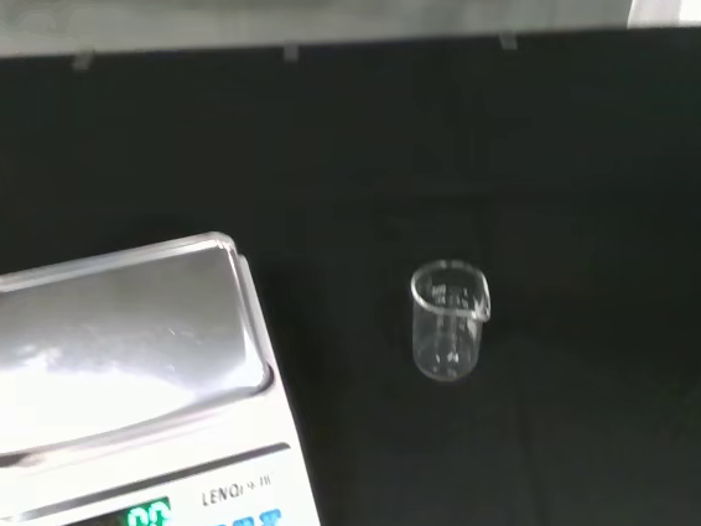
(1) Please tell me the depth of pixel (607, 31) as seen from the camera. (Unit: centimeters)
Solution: The depth is 95.2 cm.
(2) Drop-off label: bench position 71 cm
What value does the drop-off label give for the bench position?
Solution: The label gives a bench position of 71 cm.
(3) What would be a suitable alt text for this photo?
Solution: An empty glass beaker stands on a dark surface beside a digital scale with a metal pan.
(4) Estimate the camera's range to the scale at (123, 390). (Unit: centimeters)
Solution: It's roughly 47.3 cm from the lens.
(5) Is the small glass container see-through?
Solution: Yes, the small glass container is see-through.
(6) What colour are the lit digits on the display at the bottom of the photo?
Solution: The lit digits are green.
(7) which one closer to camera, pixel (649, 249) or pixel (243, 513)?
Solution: Pixel (243, 513) is nearer.
